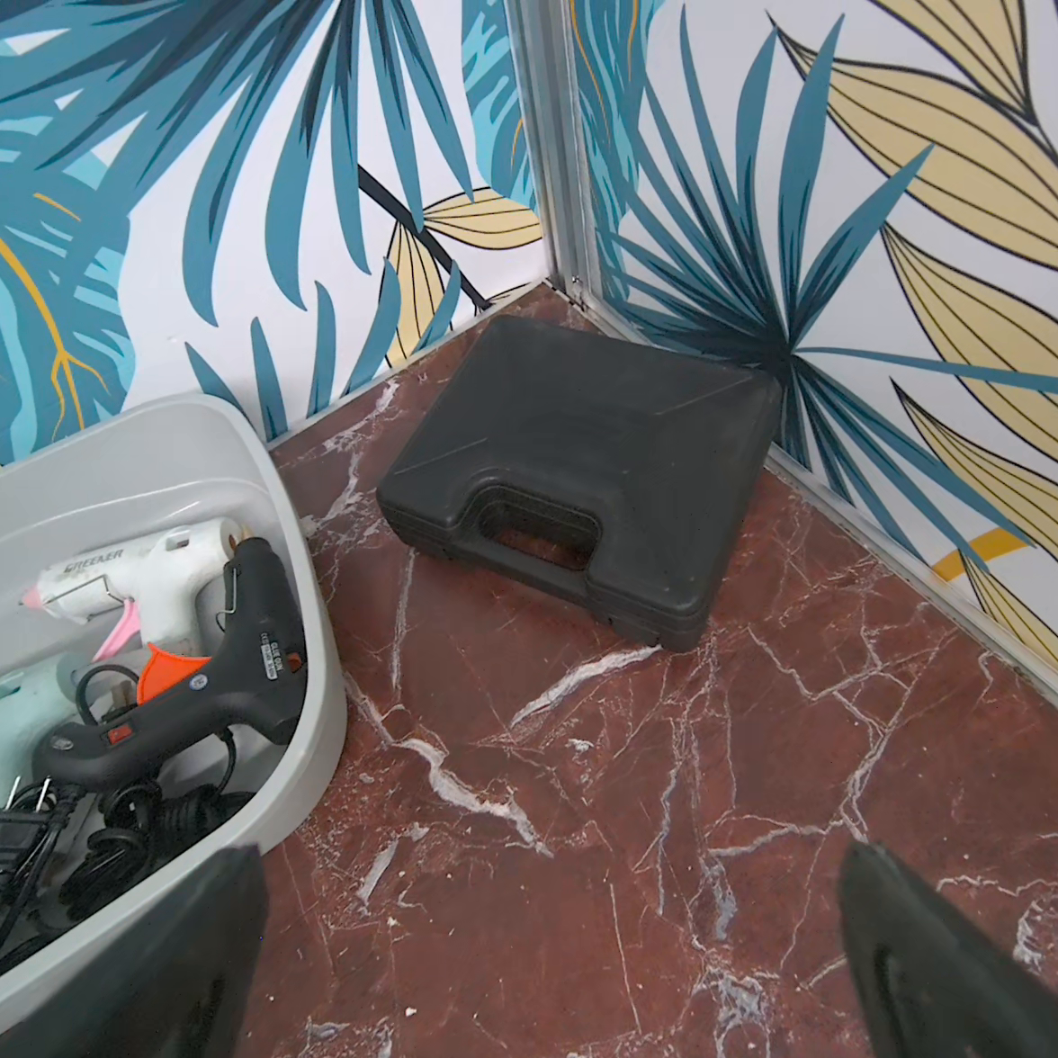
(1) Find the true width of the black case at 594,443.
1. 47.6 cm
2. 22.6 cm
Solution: 2
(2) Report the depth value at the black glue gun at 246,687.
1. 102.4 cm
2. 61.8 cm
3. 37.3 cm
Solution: 3
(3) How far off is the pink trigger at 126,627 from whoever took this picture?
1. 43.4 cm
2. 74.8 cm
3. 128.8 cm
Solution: 1
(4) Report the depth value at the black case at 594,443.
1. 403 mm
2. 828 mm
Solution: 1
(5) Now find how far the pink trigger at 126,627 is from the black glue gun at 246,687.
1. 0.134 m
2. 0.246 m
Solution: 1
